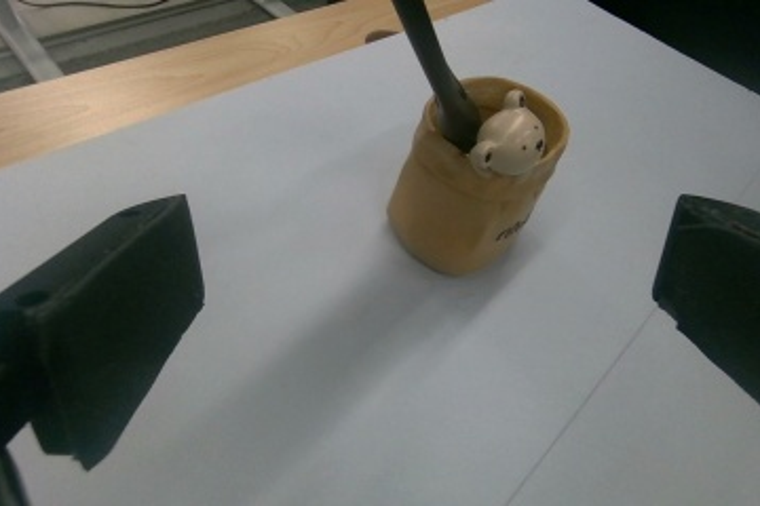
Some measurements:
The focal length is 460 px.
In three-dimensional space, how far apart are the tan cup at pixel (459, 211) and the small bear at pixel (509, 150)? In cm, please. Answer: 4.7 centimeters.
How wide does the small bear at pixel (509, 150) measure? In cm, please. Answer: 2.7 centimeters.
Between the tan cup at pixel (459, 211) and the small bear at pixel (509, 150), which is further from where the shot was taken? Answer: The tan cup.
